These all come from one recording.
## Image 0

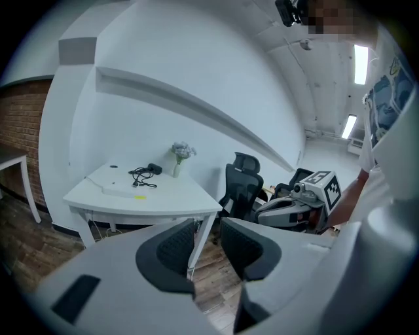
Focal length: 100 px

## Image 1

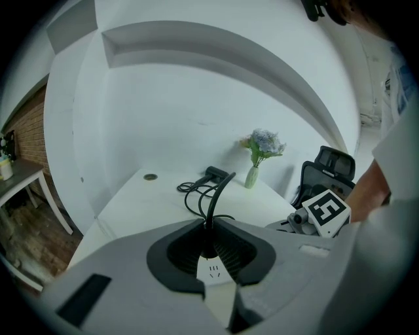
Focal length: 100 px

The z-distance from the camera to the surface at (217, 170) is 52.2 centimeters.
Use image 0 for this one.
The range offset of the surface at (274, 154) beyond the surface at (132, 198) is 157.0 centimeters.
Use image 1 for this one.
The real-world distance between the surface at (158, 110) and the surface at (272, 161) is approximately 83.8 centimeters.
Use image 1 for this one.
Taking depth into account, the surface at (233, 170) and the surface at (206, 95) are 47.7 centimeters apart.
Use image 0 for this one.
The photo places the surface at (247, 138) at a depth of 147.0 centimeters.
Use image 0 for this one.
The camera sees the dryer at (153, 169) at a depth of 79.3 centimeters.
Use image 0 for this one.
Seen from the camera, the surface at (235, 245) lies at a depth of 7.3 centimeters.
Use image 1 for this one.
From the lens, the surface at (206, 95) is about 45.6 centimeters away.
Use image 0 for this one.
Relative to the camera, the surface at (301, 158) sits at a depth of 310.1 centimeters.
